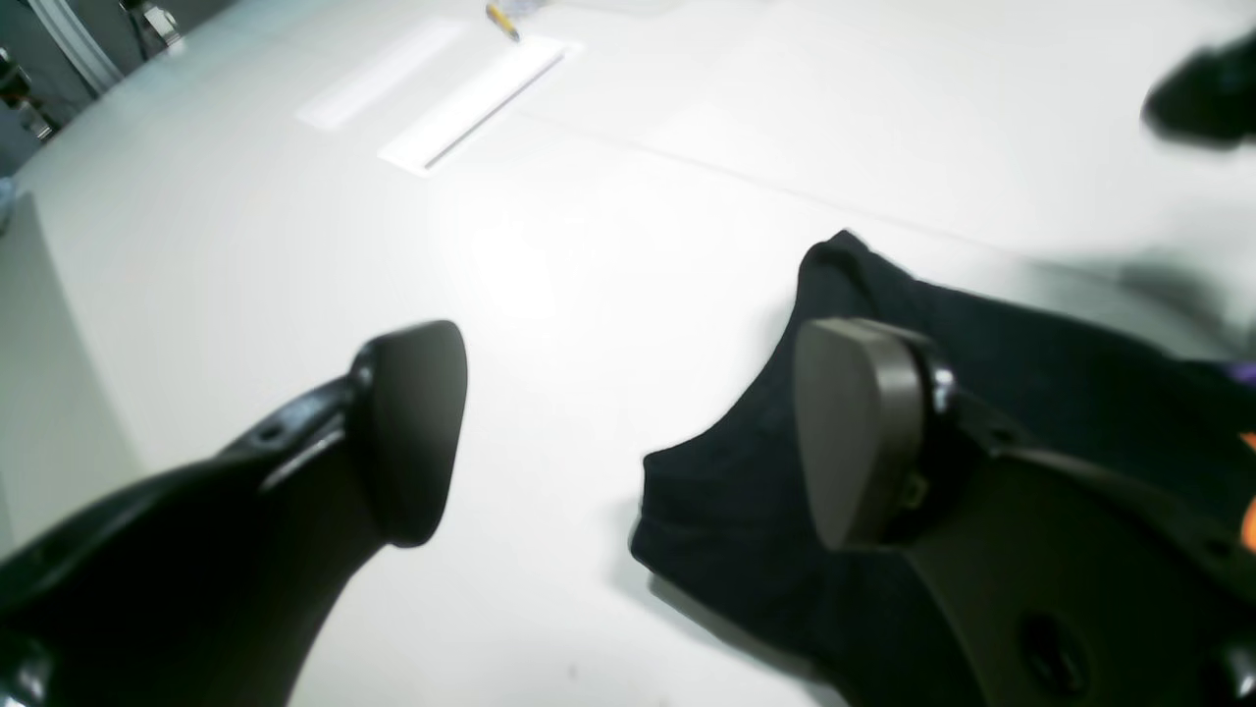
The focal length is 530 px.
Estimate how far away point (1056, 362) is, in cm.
24.6
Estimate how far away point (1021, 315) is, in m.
0.26
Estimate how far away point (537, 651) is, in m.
0.25
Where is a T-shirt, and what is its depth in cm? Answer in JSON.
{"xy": [746, 491], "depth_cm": 24.6}
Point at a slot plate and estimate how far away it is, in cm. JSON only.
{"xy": [476, 98], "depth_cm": 56.1}
